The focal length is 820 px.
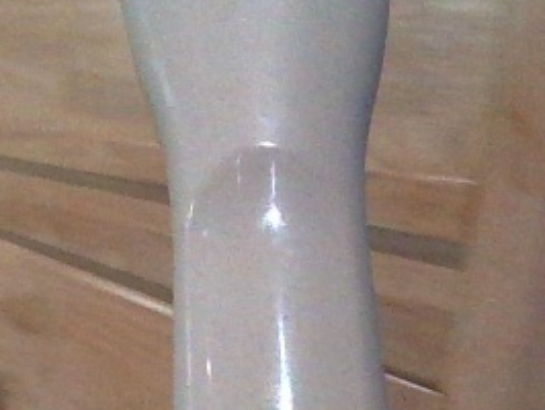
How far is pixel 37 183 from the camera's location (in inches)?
24.98

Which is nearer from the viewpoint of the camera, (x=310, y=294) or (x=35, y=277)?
(x=310, y=294)

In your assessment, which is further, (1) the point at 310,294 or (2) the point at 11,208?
(2) the point at 11,208

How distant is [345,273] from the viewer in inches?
3.60

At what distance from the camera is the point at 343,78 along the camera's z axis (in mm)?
104

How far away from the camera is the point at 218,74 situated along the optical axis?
0.102 meters

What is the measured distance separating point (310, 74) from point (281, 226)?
2.1 cm

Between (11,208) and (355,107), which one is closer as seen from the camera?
(355,107)

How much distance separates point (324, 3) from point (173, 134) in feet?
0.081

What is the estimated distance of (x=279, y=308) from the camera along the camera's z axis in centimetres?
8.7

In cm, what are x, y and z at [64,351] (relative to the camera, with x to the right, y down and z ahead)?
(-15.6, 11.0, 59.6)

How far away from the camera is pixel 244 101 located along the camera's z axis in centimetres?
9.9

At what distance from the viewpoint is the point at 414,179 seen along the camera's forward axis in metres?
0.363

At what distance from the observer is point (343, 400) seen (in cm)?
8.2

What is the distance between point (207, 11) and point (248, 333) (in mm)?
43

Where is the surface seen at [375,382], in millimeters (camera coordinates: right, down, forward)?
(11, 19, 87)

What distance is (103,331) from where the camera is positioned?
566 mm

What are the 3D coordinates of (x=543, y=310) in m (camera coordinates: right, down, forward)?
(0.097, 0.039, 0.301)

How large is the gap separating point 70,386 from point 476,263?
369mm
